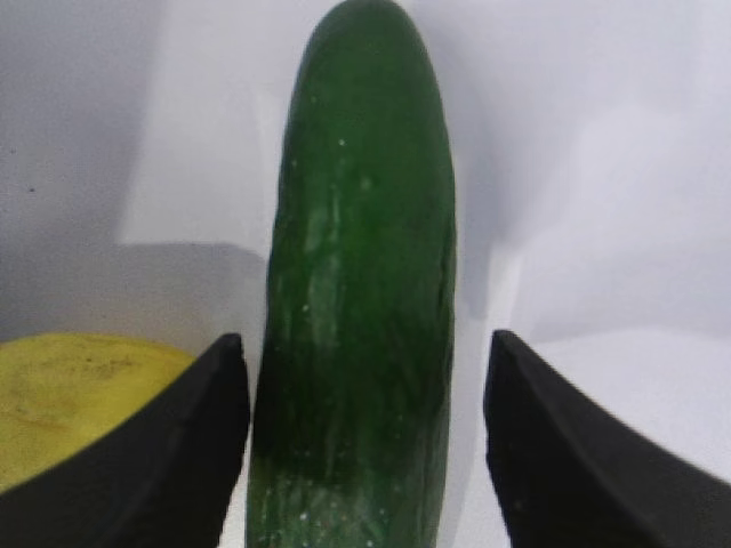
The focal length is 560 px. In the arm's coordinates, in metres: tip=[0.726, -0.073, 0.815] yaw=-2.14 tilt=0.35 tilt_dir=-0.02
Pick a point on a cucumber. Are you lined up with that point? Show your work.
Cucumber: at (356, 285)
Spot straight below the gripper: (362, 370)
Offset right in the image ~ 0.002 m
Offset up in the image ~ 0.021 m
Image right, in the arm's axes = (cos(yaw), sin(yaw)) = (cos(-2.14), sin(-2.14)) = (-0.539, -0.842)
Image up, in the arm's axes = (-sin(yaw), cos(yaw)) = (0.842, -0.539)
Move = offset right * image right + offset up * image up = 0.002 * (-0.539, -0.842) + 0.021 * (0.842, -0.539) = (0.017, -0.013) m
Target = tip + move = (0.726, -0.073) + (0.017, -0.013) = (0.743, -0.086) m
Length of the move = sqrt(0.017**2 + (-0.013)**2) = 0.021 m
Lined up (within 0.02 m)? 0.021 >= 0.02, so no
